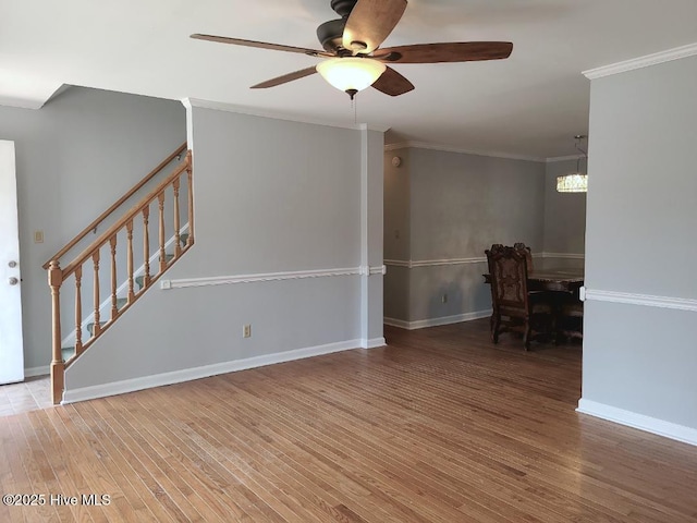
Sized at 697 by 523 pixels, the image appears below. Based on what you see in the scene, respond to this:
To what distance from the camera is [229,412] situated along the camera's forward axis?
3.61 metres

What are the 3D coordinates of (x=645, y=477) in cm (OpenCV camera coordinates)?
(153, 111, 265)

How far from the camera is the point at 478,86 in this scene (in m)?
3.77

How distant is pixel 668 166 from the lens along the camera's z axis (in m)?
3.12

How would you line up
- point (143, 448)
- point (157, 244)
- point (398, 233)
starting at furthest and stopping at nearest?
point (398, 233), point (157, 244), point (143, 448)

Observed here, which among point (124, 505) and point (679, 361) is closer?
point (124, 505)

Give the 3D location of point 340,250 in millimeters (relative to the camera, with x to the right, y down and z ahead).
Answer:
(-85, -119, 5336)

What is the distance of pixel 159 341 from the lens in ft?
13.9

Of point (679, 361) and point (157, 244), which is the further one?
point (157, 244)

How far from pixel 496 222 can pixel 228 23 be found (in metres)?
5.70

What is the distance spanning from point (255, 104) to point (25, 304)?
9.02ft

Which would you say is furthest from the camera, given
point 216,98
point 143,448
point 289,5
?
point 216,98

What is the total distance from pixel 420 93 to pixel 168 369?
302 cm

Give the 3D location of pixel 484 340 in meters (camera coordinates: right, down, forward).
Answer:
(1.56, 0.91, 5.93)

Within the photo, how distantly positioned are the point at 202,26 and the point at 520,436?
297 cm

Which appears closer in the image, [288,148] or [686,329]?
[686,329]

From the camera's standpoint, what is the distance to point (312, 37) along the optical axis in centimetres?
276

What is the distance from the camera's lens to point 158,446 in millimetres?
3037

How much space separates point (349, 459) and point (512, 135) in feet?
14.5

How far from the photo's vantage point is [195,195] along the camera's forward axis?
14.2 ft

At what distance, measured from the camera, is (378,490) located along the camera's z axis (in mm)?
2520

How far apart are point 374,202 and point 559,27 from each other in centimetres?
299

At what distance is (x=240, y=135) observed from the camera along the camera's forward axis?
14.9ft
